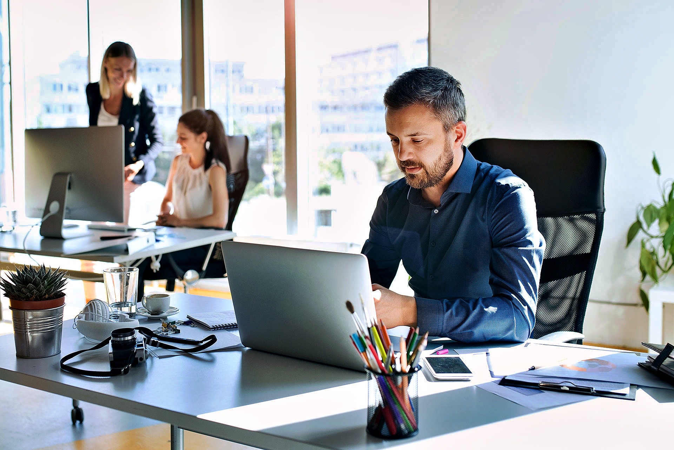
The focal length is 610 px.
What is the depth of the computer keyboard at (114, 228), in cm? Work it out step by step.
Edge pixels: (87, 225), (135, 230)
True span ≈ 24.5 cm
Apparent span = √((135 - 87)² + (230 - 225)²) = 48 px
Distance from the camera = focal length · true span / apparent span = 610 · 24.5 / 48 = 311.4 cm
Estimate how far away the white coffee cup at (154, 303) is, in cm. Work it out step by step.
Edge pixels: (141, 301), (170, 301)
True span ≈ 7.2 cm
Apparent span = 170 - 141 = 29 px
Distance from the camera = focal length · true span / apparent span = 610 · 7.2 / 29 = 151.4 cm
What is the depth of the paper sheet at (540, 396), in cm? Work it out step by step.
Edge pixels: (476, 385), (577, 402)
True span ≈ 16.7 cm
Apparent span = √((577 - 476)² + (402 - 385)²) = 102 px
Distance from the camera = focal length · true span / apparent span = 610 · 16.7 / 102 = 99.9 cm
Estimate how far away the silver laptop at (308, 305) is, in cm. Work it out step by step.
Edge pixels: (231, 300), (374, 300)
True span ≈ 25.7 cm
Apparent span = 374 - 231 = 143 px
Distance from the camera = focal length · true span / apparent span = 610 · 25.7 / 143 = 109.6 cm
